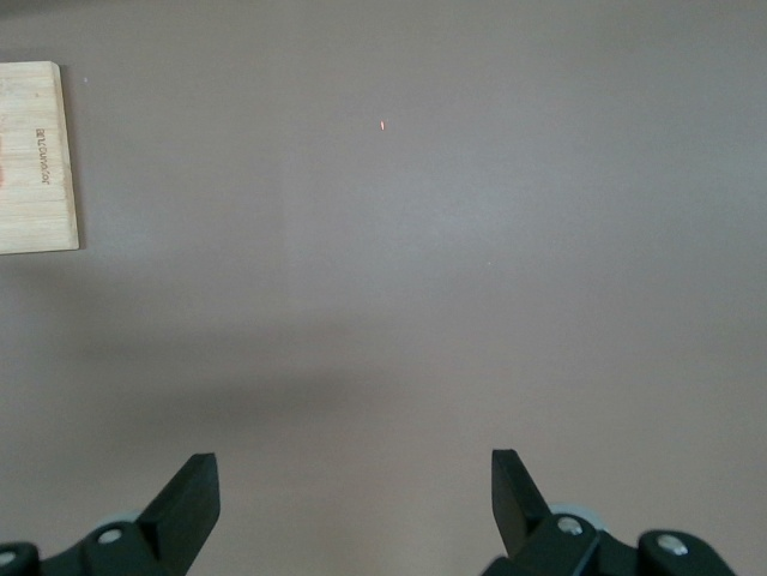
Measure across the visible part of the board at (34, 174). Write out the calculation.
Real size ≈ 23.5 cm
Opposite edges: (27, 63), (39, 251)
Size in pixels = sqrt((39 - 27)^2 + (251 - 63)^2) = 188 px
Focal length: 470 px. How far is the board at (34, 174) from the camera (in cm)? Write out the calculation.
Depth = focal length * real size / size in pixels = 470 * 23.5 / 188 = 58.8 cm
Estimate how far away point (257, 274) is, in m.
0.62
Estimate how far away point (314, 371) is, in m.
0.63
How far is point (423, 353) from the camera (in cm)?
62.9
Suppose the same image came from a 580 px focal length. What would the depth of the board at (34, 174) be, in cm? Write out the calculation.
Depth = focal length * real size / size in pixels = 580 * 23.5 / 188 = 72.5 cm
